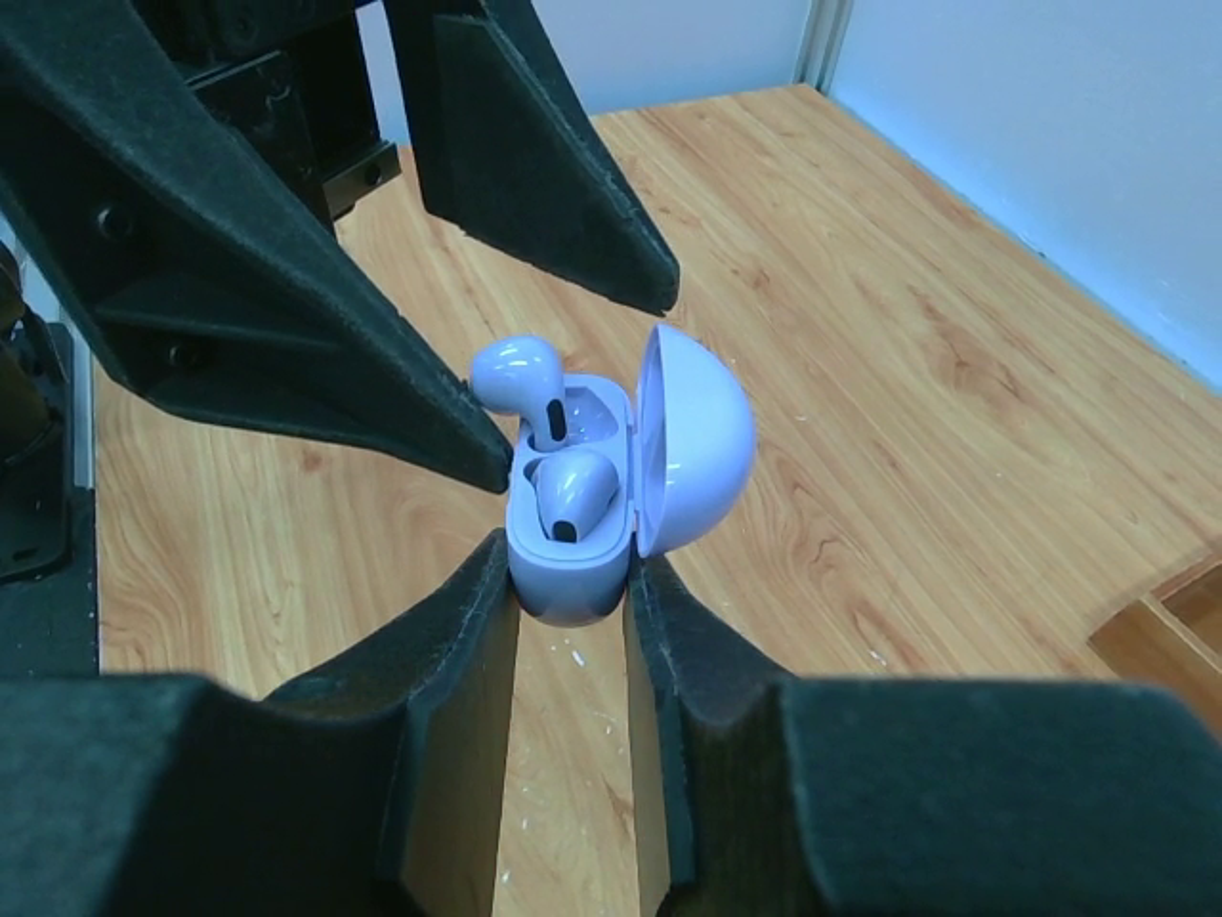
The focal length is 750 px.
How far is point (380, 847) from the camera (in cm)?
6.2
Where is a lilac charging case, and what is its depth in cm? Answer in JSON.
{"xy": [680, 447], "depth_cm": 11.0}
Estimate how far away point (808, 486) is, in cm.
44.6
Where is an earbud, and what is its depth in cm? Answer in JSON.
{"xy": [516, 371], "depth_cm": 12.6}
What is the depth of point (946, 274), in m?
0.597
